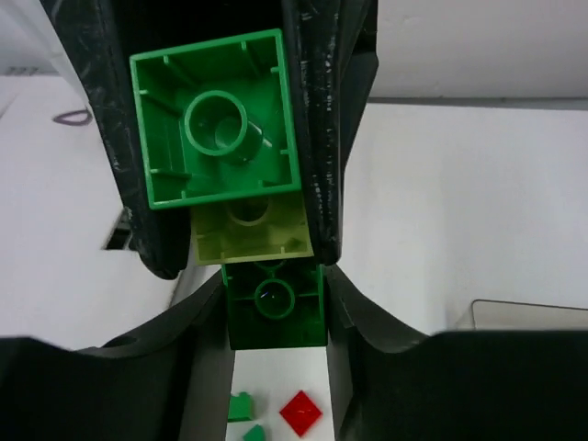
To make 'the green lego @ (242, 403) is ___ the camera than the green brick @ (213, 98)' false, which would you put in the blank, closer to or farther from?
Closer to
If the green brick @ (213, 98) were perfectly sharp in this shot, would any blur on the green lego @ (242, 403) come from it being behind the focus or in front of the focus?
Behind the focus
